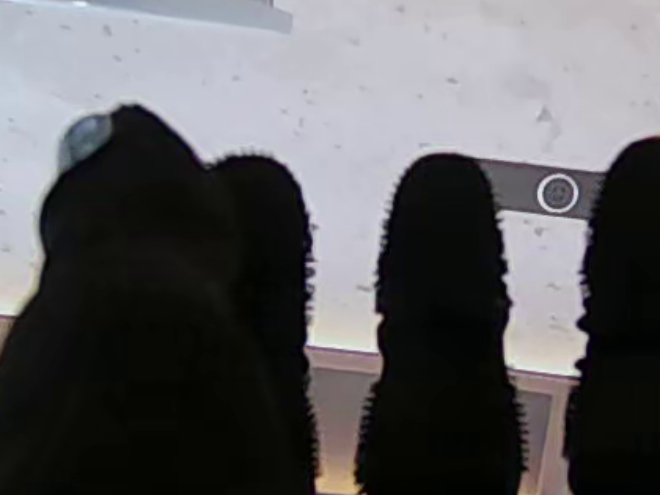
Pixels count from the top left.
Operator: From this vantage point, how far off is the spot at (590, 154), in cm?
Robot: 59.4 cm or so.
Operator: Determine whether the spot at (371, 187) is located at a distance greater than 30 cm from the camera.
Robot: yes
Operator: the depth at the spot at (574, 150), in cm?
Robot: The depth is 59.4 cm.
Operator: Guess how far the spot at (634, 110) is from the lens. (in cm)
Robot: It's 58.1 cm away.
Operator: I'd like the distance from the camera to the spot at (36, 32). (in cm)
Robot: That's 64.7 cm.
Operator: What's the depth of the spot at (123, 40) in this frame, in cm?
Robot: About 63.4 cm.
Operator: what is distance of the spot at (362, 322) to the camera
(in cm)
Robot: I'd say 65.6 cm.
